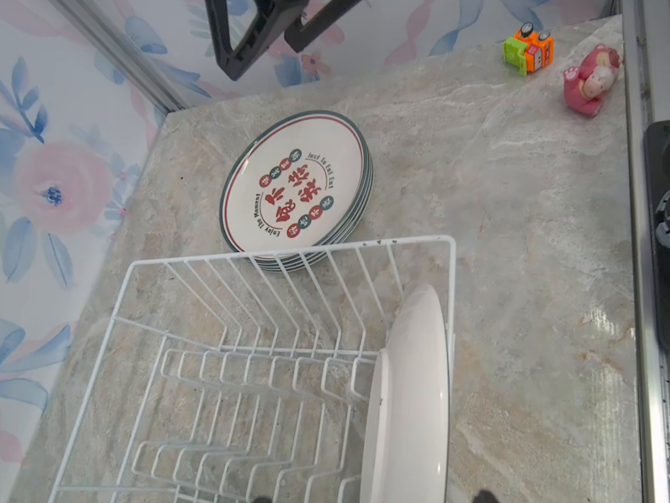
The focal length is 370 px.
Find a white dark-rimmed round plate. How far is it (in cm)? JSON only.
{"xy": [298, 180], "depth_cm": 46.6}
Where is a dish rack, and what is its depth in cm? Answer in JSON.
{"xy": [221, 415], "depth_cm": 41.7}
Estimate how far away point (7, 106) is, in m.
0.513
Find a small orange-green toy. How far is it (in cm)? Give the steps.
Location: (529, 47)
Opposite edges: (515, 34), (545, 67)
Apparent span = √((545 - 515)² + (67 - 34)²) = 45 px
True span ≈ 4.7 cm
Distance from the camera = focal length × true span / apparent span = 370 × 4.7 / 45 = 38.6 cm
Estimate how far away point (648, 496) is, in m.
0.262
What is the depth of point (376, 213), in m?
0.433
